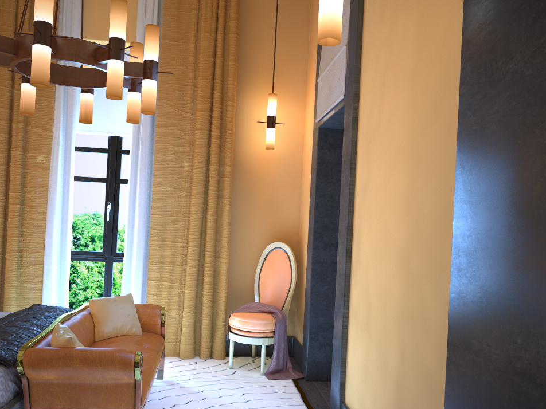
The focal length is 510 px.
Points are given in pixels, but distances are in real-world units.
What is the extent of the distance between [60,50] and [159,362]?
2082 mm

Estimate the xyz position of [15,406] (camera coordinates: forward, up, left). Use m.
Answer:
(2.53, -1.02, 1.30)

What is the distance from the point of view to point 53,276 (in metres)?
4.66

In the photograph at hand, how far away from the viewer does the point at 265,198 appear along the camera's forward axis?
201 inches

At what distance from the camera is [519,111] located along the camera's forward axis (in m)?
1.18

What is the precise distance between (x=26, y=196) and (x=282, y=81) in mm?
2680

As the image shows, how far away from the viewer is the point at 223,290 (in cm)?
481

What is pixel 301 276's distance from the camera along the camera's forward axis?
16.2 feet

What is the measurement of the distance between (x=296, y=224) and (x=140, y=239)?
1.53 m

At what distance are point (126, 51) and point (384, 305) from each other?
3.89 m

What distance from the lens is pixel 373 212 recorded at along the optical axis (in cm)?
288

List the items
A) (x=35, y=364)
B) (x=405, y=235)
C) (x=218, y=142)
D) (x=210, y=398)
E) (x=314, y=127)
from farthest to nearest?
(x=218, y=142)
(x=314, y=127)
(x=210, y=398)
(x=35, y=364)
(x=405, y=235)

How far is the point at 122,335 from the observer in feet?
12.4

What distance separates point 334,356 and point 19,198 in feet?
10.4

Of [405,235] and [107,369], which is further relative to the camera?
[107,369]

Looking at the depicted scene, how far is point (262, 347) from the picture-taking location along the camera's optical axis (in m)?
4.34

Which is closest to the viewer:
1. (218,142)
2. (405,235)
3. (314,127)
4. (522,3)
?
(522,3)

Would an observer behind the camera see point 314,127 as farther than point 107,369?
Yes

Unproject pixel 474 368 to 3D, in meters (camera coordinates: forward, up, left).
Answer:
(1.29, -0.42, -0.52)

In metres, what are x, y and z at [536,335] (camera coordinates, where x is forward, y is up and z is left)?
(1.06, -0.28, -0.55)

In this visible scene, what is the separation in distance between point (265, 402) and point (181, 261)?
169 centimetres

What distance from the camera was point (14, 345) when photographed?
2762 mm

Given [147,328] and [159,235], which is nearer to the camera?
[147,328]
